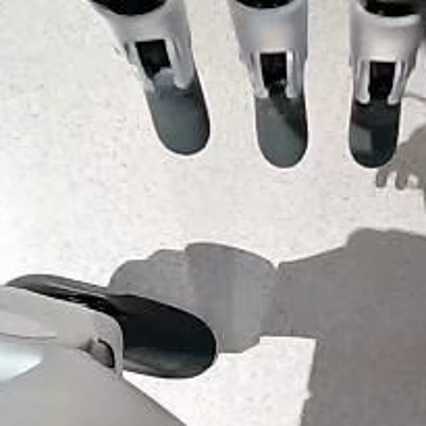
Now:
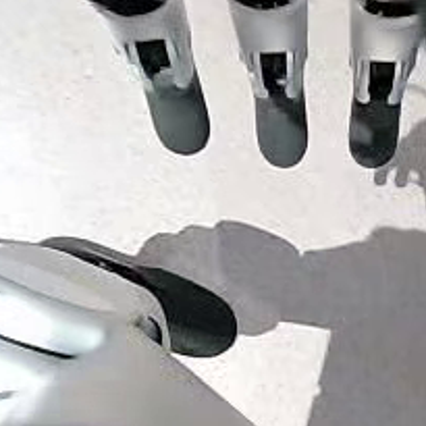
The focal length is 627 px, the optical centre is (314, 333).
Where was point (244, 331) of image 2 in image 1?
[224, 348]
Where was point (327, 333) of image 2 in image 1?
[315, 342]
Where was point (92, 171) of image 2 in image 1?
[51, 207]
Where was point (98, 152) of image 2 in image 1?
[55, 188]
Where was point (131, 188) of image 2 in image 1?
[93, 219]
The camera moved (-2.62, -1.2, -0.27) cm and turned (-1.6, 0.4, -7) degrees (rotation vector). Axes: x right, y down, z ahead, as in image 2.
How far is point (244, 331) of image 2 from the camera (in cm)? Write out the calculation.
In image 1: (224, 348)
Lens distortion: small
With the camera's turn undone = (224, 348) rotated by (1.6, -0.4, 7) degrees = (219, 319)
Disparity in x = 219 - 244 = -25 px
Pixels from centre = 219 - 314 = -95 px
Depth = (focal length * move right - pixels from centre * move ahead) / disparity = (627 * (-2.62) - (-95) * (-0.27)) / (-25) = (-1642.74 - 25.65) / (-25) = -1668.39 / (-25) = 66.7 cm
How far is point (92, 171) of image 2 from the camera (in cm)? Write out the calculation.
In image 1: (51, 207)
Lens distortion: small
With the camera's turn undone = (51, 207) rotated by (1.6, -0.4, 7) degrees = (63, 157)
Disparity in x = 63 - 92 = -29 px
Pixels from centre = 63 - 314 = -251 px
Depth = (focal length * move right - pixels from centre * move ahead) / disparity = (627 * (-2.62) - (-251) * (-0.27)) / (-29) = (-1642.74 - 67.77) / (-29) = -1710.51 / (-29) = 59.0 cm
